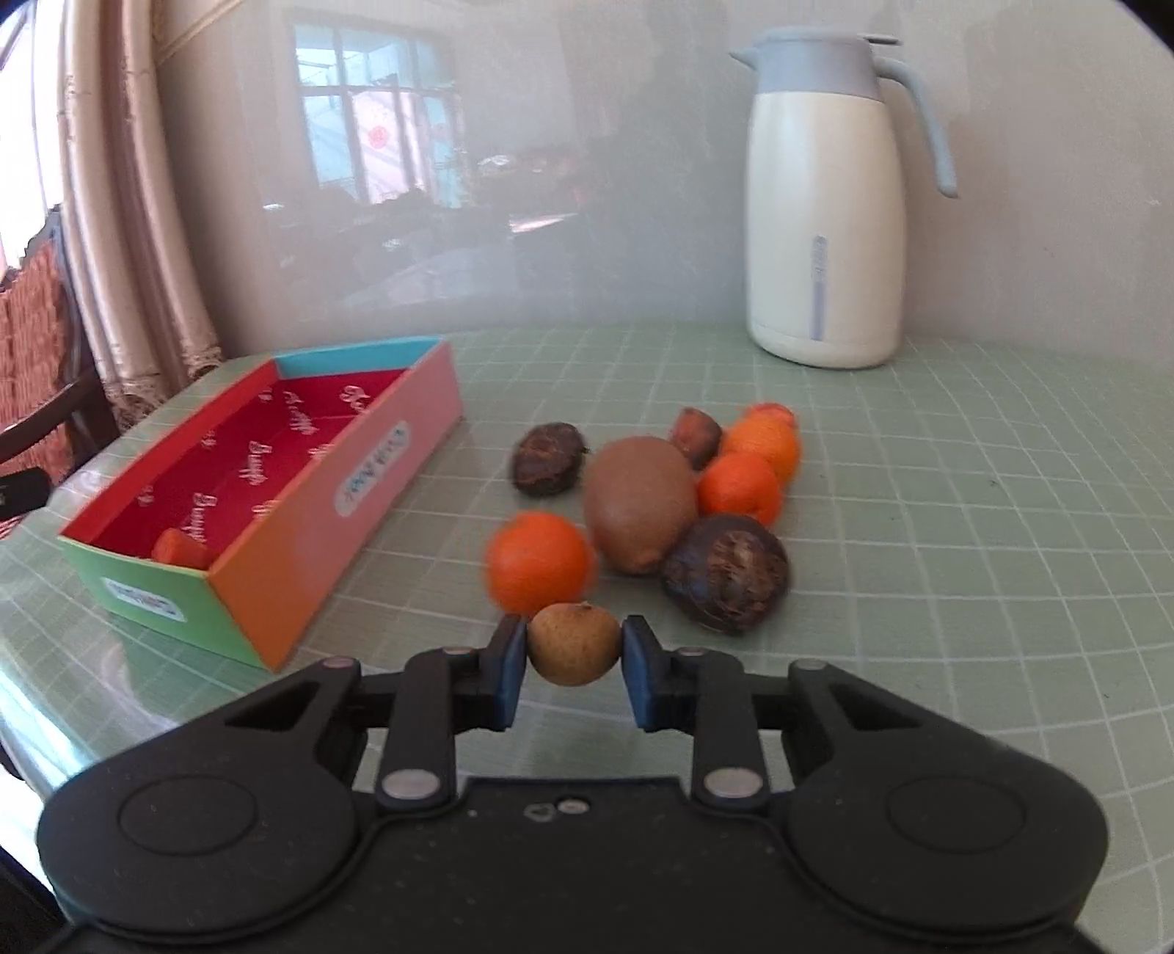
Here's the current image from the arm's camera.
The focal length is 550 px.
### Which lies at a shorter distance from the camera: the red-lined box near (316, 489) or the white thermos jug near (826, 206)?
red-lined box

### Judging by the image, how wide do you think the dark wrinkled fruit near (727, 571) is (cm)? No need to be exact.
4

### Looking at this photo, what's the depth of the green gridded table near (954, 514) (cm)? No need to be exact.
23

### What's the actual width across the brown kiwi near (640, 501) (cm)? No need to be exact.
5

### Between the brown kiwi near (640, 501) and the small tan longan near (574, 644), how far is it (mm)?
100

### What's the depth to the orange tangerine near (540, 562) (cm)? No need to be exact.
18

